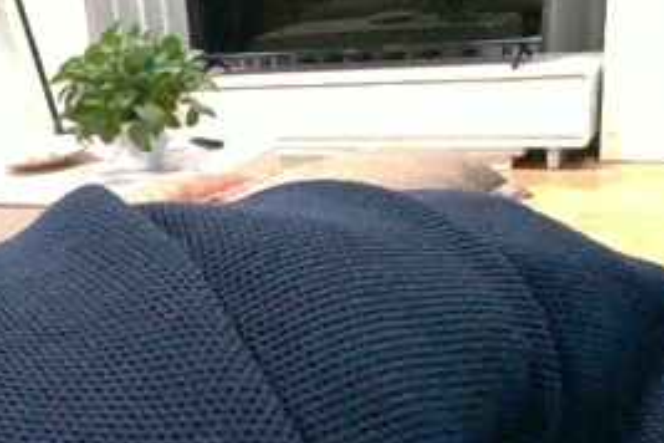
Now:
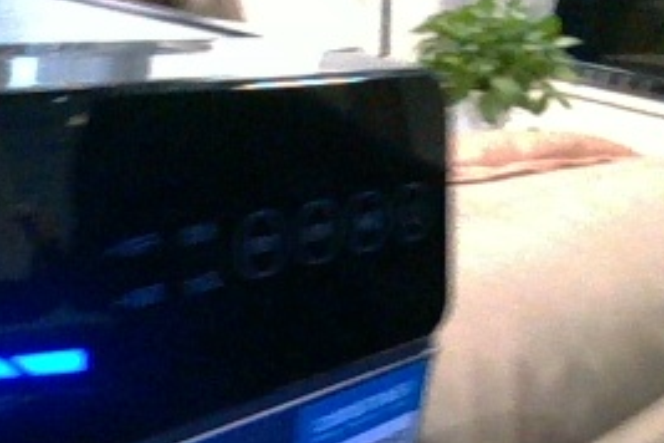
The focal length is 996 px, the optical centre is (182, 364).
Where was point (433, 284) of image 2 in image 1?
out of view
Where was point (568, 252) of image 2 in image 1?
hidden
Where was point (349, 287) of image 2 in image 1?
out of view
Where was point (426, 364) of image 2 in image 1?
out of view
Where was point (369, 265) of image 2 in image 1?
out of view
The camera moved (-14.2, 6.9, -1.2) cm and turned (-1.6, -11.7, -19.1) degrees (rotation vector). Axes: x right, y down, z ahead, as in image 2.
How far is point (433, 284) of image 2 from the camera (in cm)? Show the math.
Same point in image 1: out of view, so can't triangulate
Estimated depth ≈ 34.2 cm
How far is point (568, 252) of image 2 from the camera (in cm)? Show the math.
Same point in image 1: hidden, so can't triangulate
Estimated depth ≈ 63.7 cm
